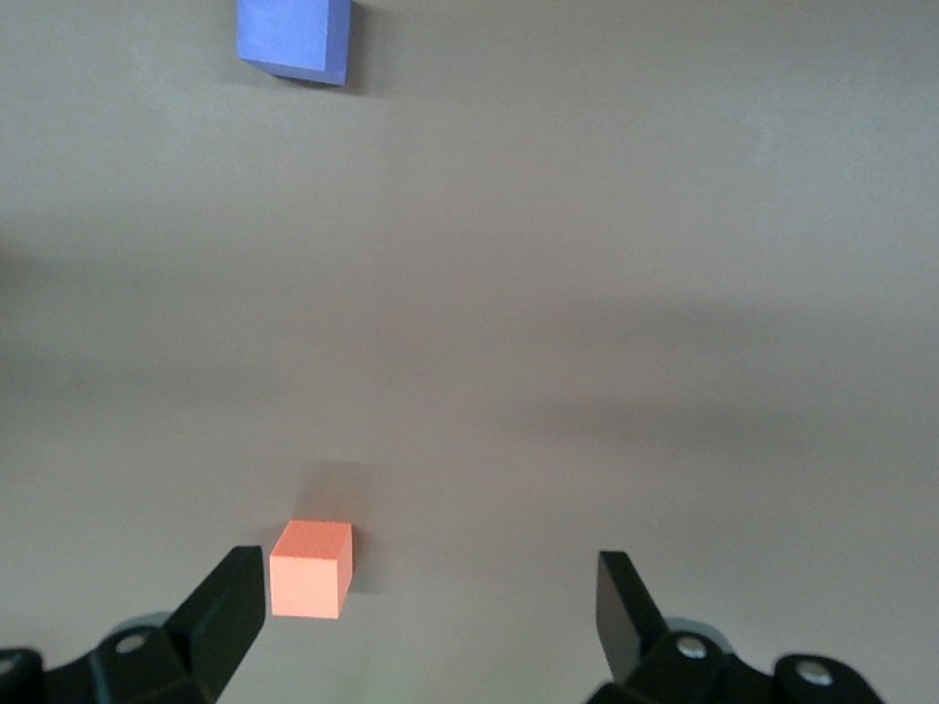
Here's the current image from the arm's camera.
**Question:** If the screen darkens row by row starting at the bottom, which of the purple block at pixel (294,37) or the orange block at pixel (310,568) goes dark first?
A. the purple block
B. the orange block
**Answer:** B. the orange block

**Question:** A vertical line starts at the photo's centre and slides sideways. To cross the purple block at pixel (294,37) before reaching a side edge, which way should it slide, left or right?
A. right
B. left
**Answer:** B. left

